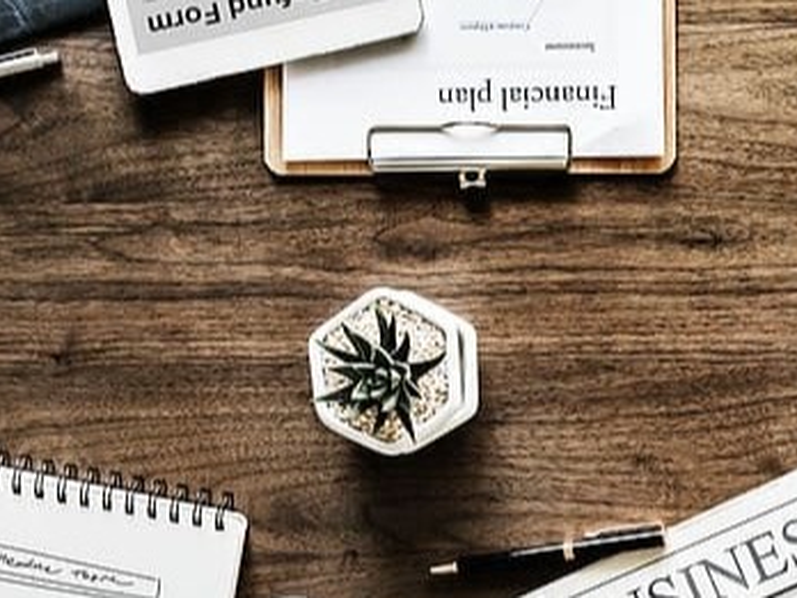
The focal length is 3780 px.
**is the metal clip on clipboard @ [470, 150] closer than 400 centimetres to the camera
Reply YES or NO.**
YES

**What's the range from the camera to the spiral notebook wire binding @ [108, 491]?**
Maybe 212 centimetres.

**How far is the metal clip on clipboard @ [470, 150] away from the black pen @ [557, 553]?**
About 23 centimetres.

